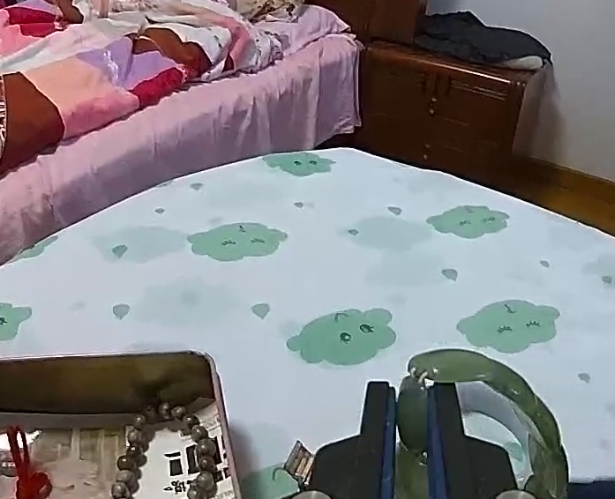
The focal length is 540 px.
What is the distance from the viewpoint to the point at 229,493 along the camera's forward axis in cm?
21.8

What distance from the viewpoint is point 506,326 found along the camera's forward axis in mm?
320

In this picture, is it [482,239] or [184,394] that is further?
[482,239]

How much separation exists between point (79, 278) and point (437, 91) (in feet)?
4.539

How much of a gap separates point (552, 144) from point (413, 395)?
1.917 metres

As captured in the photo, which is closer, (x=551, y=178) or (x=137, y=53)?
(x=137, y=53)

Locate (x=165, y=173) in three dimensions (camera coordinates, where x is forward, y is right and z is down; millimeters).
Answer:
(1038, -282, -148)

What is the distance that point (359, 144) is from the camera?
1.742 m

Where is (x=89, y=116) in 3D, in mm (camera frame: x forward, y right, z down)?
(949, -419, -246)

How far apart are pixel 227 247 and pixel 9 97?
2.341 feet

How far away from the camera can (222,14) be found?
1.341 metres

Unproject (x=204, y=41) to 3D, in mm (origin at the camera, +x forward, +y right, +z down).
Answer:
(1250, -266, -502)

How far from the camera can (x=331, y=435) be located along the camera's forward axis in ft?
0.848

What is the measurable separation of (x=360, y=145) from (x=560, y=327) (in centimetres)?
148.1

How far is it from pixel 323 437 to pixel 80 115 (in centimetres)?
87.3

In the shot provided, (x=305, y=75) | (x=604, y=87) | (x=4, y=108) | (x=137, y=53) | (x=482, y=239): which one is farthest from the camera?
(x=604, y=87)

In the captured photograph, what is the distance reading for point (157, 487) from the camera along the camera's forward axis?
0.737ft

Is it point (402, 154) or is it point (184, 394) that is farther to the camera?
point (402, 154)

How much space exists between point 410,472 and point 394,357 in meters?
0.193

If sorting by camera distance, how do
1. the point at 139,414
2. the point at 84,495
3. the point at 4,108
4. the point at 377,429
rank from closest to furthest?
the point at 377,429 → the point at 84,495 → the point at 139,414 → the point at 4,108

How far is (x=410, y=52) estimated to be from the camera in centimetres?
157.1

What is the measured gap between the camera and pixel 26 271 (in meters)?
0.349

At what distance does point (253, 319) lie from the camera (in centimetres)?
32.6
